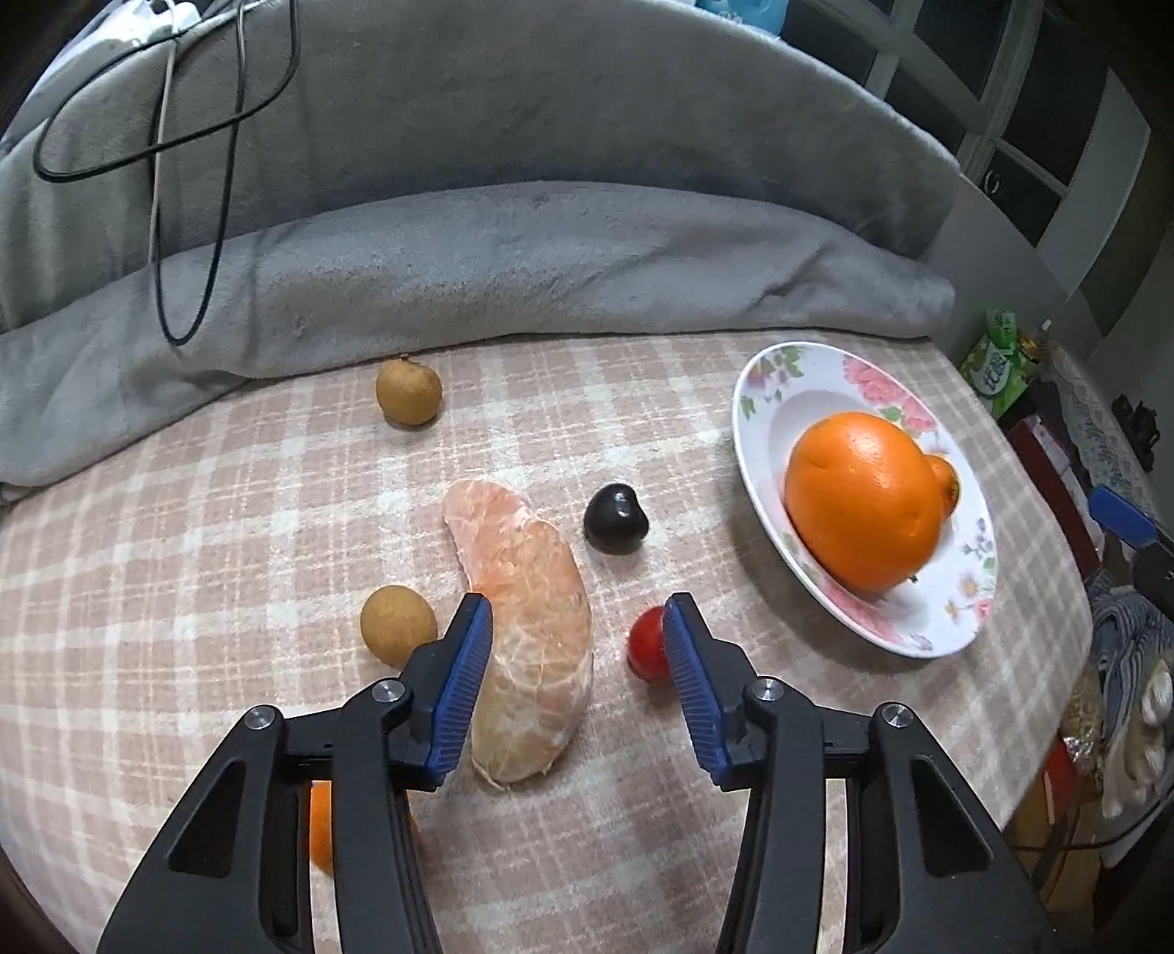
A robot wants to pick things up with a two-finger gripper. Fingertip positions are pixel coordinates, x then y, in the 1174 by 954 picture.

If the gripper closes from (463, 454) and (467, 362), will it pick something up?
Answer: No

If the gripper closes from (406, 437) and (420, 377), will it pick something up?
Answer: Yes

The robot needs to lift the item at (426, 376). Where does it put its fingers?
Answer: [[338, 396], [495, 406]]

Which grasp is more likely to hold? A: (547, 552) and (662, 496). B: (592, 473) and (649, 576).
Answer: B

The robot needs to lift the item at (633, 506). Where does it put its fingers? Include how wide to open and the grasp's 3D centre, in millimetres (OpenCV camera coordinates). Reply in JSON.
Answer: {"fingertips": [[558, 502], [669, 552]], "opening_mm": 47, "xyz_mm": [13, 15, 172]}

